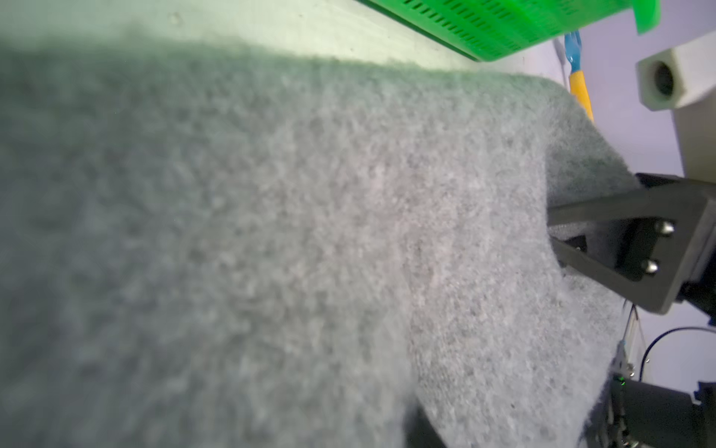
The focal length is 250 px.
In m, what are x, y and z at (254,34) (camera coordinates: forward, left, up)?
(0.098, 0.039, 0.068)

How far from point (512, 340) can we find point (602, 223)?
3.44 inches

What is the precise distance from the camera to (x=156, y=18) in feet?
0.27

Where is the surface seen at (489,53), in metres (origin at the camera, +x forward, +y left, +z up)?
(0.177, -0.096, 0.111)

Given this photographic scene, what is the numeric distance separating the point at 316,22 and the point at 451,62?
0.11 m

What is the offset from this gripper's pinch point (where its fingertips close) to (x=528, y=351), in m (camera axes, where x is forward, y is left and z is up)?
(0.044, -0.097, -0.018)

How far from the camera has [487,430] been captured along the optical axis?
0.13m

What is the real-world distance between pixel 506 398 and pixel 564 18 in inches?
7.96

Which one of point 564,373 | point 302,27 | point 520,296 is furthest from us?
point 564,373

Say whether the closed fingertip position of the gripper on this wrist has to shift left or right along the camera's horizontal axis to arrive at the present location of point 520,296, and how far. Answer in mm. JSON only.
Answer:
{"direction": "right", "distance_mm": 91}

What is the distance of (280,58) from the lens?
101 millimetres

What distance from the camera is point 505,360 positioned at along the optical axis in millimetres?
129

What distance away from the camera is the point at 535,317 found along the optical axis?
5.71 inches

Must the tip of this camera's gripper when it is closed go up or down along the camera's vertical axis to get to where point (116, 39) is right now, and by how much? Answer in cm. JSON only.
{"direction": "up", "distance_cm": 10.2}

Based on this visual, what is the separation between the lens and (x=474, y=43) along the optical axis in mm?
167

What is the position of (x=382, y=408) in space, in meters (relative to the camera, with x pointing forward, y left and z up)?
(0.086, -0.010, -0.060)

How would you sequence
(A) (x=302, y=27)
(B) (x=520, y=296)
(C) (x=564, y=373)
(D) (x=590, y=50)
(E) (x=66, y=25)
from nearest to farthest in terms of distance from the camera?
(E) (x=66, y=25), (A) (x=302, y=27), (B) (x=520, y=296), (C) (x=564, y=373), (D) (x=590, y=50)

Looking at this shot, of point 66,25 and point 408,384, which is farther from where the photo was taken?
point 408,384

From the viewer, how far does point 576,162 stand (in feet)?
0.53

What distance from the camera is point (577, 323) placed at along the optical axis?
0.17m

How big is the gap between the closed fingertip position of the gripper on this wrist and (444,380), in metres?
0.05

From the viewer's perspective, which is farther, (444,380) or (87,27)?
(444,380)

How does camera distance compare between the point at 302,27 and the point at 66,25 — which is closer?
the point at 66,25

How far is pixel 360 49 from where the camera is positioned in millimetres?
129

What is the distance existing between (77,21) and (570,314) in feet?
0.88

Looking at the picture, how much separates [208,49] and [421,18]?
0.12 m

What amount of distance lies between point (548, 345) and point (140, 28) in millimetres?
235
